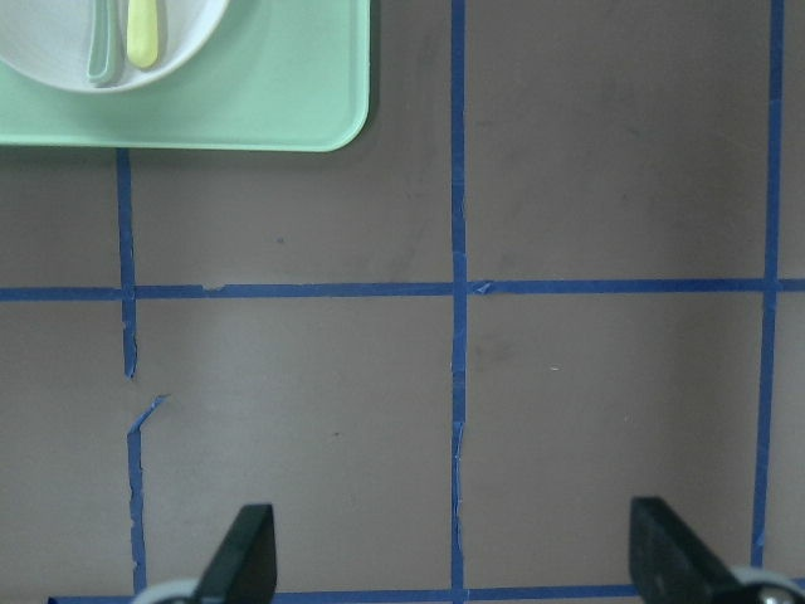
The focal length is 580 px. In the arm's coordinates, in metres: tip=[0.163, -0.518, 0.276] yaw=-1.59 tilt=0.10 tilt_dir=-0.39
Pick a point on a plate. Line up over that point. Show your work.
Plate: at (45, 34)
Spot straight below the gripper: (411, 377)
Error right in the image: about -0.253 m
Error up in the image: about 0.251 m
Image right, in the arm's axes = (cos(yaw), sin(yaw)) = (cos(-1.59), sin(-1.59)) = (-0.019, -1.000)
Image up, in the arm's axes = (-sin(yaw), cos(yaw)) = (1.000, -0.019)
Move = error right * image right + error up * image up = -0.253 * (-0.019, -1.000) + 0.251 * (1.000, -0.019) = (0.256, 0.248) m
Goal = tip + move = (0.163, -0.518) + (0.256, 0.248) = (0.419, -0.270) m
Distance to move = sqrt(0.256^2 + 0.248^2) = 0.356 m
Already lined up (within 0.02 m)? 0.356 >= 0.02, so no
